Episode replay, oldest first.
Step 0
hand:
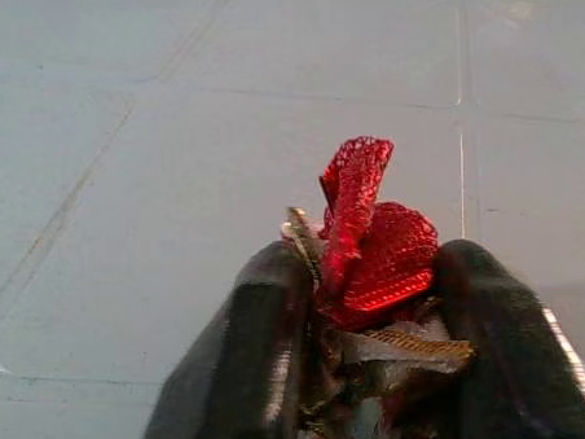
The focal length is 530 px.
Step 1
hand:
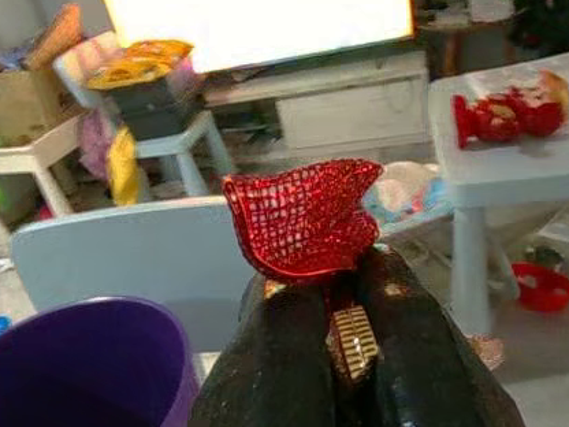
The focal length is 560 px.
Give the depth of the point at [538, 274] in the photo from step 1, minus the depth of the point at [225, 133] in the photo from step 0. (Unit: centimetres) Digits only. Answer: 104.7
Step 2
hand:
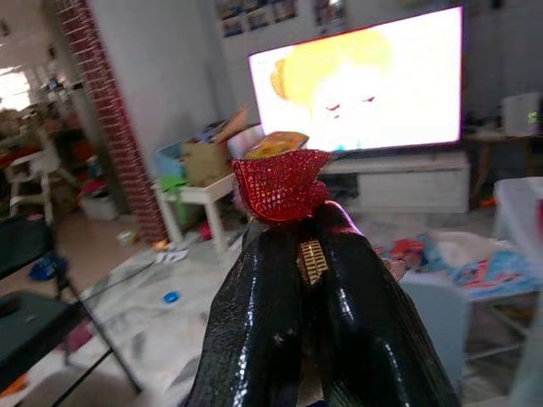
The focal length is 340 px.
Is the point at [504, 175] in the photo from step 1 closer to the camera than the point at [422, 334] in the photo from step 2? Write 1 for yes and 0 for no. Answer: 0
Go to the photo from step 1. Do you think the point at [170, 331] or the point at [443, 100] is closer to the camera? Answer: point at [170, 331]
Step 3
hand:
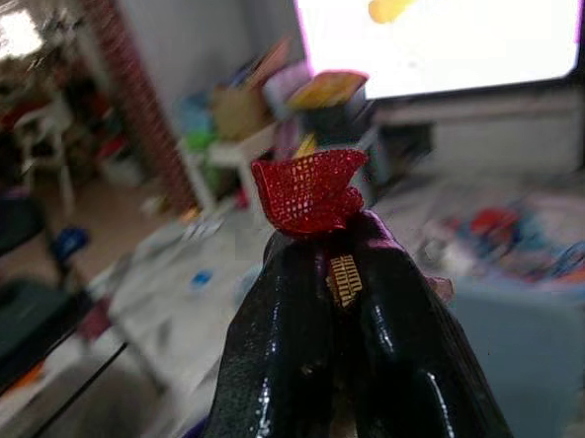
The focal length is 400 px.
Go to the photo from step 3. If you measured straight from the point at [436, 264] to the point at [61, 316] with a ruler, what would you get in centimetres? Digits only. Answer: 108.0
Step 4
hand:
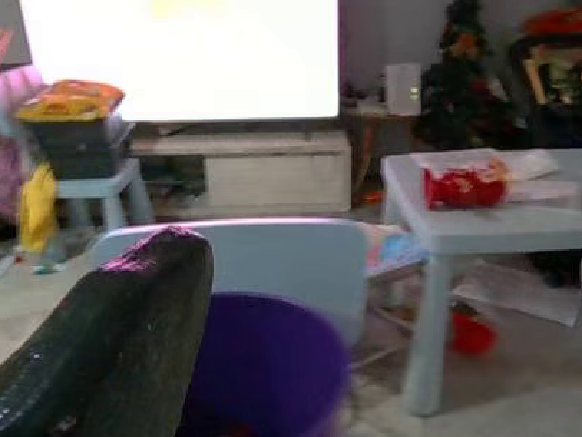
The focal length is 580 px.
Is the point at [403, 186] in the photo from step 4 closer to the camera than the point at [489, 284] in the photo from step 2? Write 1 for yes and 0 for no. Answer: 0
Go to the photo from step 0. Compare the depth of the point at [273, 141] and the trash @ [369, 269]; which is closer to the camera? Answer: trash @ [369, 269]
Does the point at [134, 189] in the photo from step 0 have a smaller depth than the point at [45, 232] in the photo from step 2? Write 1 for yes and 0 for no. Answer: 1
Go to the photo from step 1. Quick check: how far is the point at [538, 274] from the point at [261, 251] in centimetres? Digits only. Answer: 130.0
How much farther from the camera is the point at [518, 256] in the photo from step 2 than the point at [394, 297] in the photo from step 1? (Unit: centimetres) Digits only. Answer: 87.1
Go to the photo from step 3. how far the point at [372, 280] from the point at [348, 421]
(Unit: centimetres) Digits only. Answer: 3.0
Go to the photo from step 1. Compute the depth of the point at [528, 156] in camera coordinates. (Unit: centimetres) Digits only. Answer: 89.6
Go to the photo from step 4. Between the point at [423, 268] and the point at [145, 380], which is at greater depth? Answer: point at [423, 268]
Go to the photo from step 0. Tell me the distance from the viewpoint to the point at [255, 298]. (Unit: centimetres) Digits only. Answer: 7.6
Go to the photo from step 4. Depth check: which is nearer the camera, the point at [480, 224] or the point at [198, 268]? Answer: point at [198, 268]
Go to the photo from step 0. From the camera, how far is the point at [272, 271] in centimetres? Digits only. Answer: 8.3
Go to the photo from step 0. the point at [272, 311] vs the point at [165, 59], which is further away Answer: point at [165, 59]
